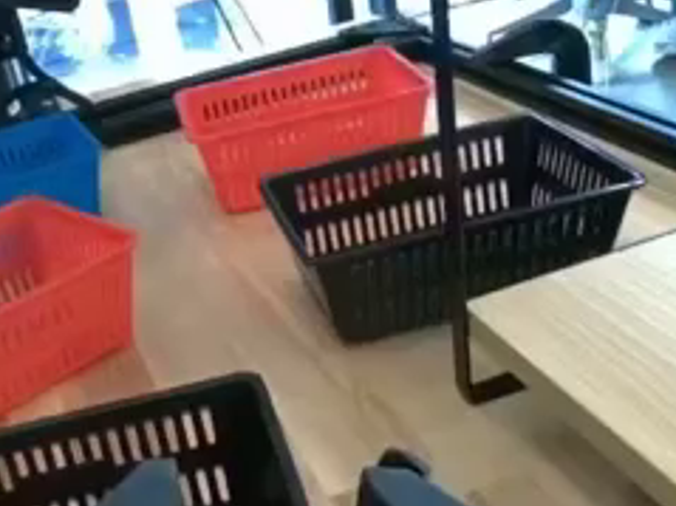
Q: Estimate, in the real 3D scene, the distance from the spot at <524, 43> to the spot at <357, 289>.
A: approx. 36.9 cm
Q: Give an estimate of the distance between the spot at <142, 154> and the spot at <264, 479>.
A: approx. 44.8 cm
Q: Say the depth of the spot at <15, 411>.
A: approx. 41.5 cm
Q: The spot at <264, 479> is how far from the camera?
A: approx. 30.7 cm
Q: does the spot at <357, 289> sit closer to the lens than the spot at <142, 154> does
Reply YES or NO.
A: YES
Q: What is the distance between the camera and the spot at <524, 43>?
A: approx. 72.3 cm
